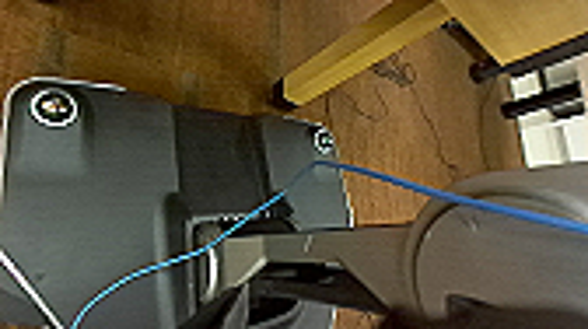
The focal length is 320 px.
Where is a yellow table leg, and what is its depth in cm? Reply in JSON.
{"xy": [351, 54], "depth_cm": 81.1}
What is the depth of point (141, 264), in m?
0.46
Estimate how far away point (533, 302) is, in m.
0.17
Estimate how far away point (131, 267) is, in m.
0.45
